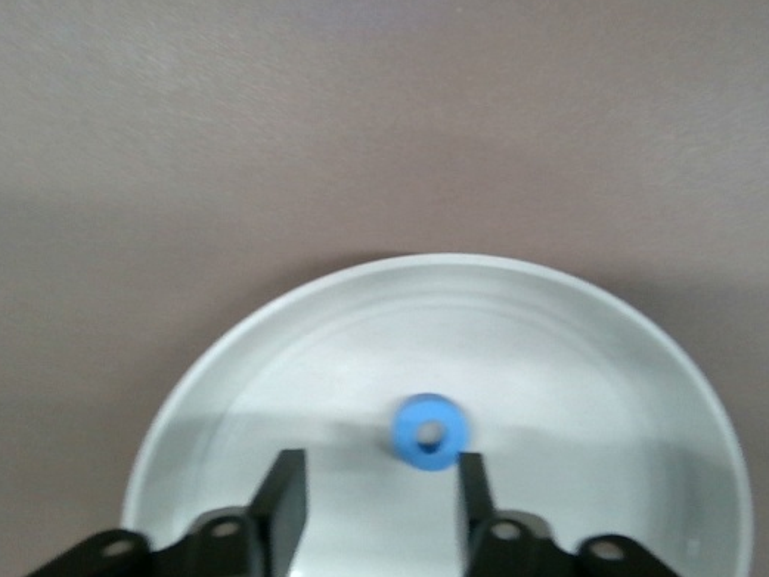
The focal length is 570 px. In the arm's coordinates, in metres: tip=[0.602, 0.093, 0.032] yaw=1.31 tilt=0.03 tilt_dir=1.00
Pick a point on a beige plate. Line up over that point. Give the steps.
Beige plate: pixel (241, 365)
Spot straight below the gripper: (386, 443)
Offset right in the image ≈ -0.044 m
Offset up in the image ≈ 0.032 m
Image right, in the arm's axes = (cos(yaw), sin(yaw)) = (cos(1.31), sin(1.31)) = (0.258, 0.966)
Image up, in the arm's axes = (-sin(yaw), cos(yaw)) = (-0.966, 0.258)
Move = offset right × image right + offset up × image up = -0.044 × (0.258, 0.966) + 0.032 × (-0.966, 0.258) = (-0.042, -0.034) m
New position = tip + move = (0.602, 0.093) + (-0.042, -0.034) = (0.560, 0.059) m
Length of the move = √((-0.042)² + (-0.034)²) = 0.054 m
Already lined up (within 0.02 m)? 0.054 ≥ 0.02, so no
